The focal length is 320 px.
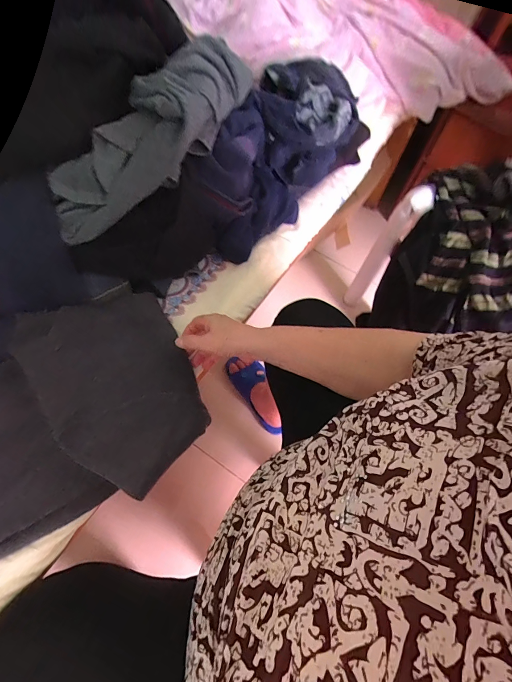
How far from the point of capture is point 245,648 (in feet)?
0.700

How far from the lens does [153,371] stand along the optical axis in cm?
48.9

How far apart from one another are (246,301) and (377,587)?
0.490 meters

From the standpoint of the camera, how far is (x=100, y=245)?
54.6 cm

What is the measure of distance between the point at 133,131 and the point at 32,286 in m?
0.280

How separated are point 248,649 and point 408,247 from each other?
0.804 meters

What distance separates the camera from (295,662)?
0.180 meters

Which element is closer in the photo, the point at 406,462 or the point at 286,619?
the point at 286,619

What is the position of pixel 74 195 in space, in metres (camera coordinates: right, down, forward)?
(-0.276, -0.221, 0.489)

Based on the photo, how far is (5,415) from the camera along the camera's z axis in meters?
0.449

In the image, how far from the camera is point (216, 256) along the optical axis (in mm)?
653

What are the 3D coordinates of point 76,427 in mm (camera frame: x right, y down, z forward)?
(-247, 119, 444)

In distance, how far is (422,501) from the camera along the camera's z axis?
212 mm

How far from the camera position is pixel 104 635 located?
42.8cm

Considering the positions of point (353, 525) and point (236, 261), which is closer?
point (353, 525)

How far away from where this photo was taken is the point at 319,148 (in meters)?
0.583

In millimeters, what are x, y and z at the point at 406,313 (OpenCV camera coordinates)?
(456, -83, 976)

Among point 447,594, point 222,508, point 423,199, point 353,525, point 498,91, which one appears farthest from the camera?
point 498,91

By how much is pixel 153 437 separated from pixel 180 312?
23.4 cm

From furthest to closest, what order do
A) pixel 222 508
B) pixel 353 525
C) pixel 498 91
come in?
pixel 498 91, pixel 222 508, pixel 353 525

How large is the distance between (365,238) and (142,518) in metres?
1.151

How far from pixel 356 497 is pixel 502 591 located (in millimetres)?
95

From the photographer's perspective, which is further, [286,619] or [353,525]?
[353,525]
